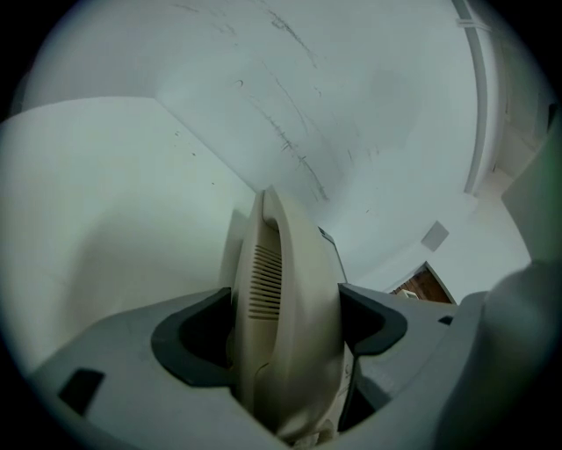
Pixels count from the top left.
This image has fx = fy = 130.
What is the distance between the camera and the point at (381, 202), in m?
approx. 0.438 metres
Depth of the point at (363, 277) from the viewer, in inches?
approx. 35.0 inches
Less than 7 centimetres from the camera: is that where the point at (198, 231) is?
no
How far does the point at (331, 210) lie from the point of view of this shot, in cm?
approx. 41.6 centimetres
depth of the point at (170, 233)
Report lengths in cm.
approx. 9.6 centimetres
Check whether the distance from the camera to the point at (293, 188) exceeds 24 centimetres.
yes
